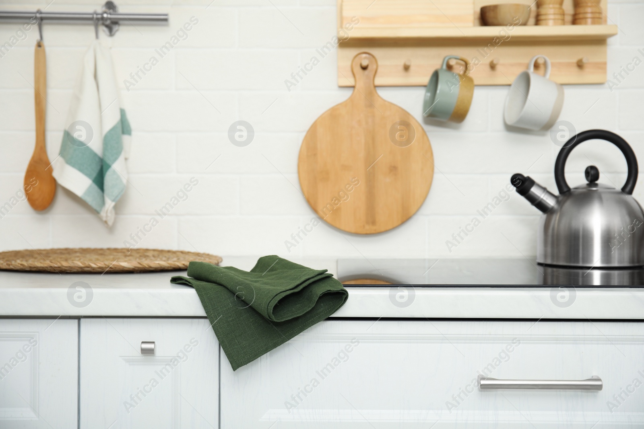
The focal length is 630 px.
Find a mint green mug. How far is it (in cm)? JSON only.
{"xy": [449, 93], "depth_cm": 110.9}
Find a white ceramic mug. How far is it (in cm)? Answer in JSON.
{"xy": [534, 99], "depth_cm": 110.0}
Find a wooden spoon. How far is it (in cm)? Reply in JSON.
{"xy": [40, 159], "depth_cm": 116.0}
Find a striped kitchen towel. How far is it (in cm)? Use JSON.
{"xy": [95, 137], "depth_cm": 111.9}
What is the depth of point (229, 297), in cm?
81.6
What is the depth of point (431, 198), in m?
1.19
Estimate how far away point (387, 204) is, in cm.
116.8
